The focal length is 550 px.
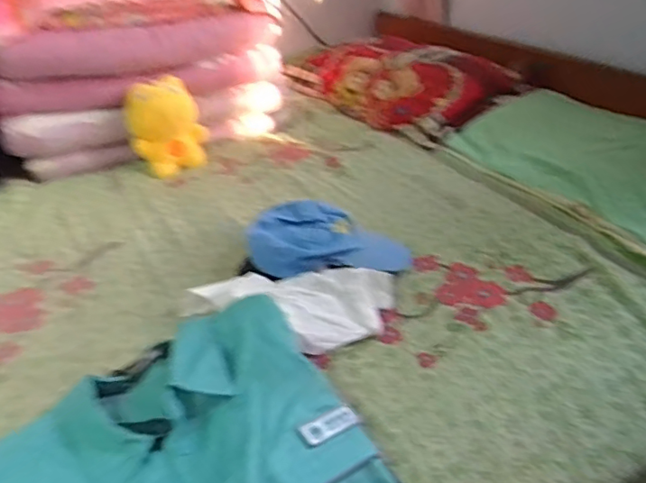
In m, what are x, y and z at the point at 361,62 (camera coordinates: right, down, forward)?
(0.112, -0.523, 1.598)

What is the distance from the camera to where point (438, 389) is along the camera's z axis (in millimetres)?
686

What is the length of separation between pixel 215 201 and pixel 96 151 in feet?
1.110

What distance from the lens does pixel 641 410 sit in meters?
0.678

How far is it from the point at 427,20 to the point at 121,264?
128.8 centimetres

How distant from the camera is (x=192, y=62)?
4.277 ft

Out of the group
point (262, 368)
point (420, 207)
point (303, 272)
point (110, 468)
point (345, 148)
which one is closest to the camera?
point (110, 468)

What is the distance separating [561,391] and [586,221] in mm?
457

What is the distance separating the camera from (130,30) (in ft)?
3.958

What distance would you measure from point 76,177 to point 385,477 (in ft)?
3.243

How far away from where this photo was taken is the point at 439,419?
0.651 meters

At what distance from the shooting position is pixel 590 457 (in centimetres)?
63.1

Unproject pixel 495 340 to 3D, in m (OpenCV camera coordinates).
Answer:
(0.243, 0.139, 0.770)

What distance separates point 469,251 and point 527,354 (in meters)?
0.260

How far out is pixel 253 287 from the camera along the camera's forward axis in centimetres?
79.3

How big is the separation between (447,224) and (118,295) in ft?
1.951

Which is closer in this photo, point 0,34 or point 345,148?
point 0,34

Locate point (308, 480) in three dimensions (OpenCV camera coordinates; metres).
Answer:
(-0.014, 0.223, 0.509)

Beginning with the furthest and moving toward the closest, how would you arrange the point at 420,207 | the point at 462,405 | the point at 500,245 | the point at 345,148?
1. the point at 345,148
2. the point at 420,207
3. the point at 500,245
4. the point at 462,405

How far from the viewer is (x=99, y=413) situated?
553mm

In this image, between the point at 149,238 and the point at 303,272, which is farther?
the point at 149,238

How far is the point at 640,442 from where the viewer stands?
65.3cm
